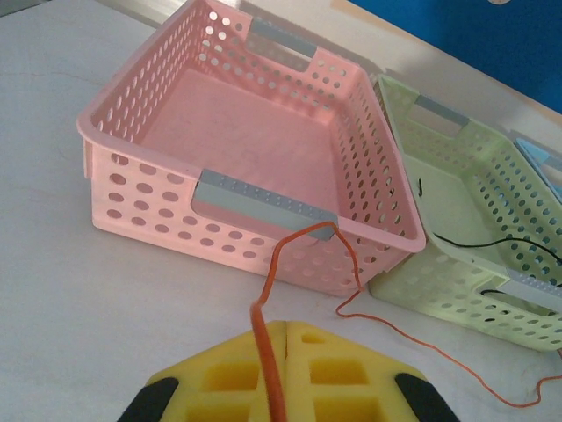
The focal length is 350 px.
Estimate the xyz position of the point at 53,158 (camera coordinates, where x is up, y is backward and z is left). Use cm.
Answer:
(3.8, -24.9, 16.6)

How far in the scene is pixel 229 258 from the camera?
235 millimetres

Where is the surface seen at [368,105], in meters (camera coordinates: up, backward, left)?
(0.111, -0.362, -0.091)

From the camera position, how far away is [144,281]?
0.701 feet

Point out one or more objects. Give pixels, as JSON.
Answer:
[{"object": "orange cable", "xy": [260, 331]}]

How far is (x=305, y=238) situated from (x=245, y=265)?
54 mm

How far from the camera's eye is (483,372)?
10.75 inches

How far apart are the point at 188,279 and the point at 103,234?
6.3cm

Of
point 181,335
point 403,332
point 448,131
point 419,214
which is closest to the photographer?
point 181,335

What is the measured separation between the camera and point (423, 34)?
46.1 centimetres

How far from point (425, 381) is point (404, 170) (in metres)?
0.228

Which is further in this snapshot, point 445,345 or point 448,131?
point 448,131

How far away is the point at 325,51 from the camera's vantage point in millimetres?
400

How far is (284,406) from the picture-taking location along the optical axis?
56 millimetres

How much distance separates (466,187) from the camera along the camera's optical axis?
49.4cm

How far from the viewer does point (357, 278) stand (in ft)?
0.790

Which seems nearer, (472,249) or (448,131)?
(472,249)

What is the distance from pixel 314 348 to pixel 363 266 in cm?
16.5
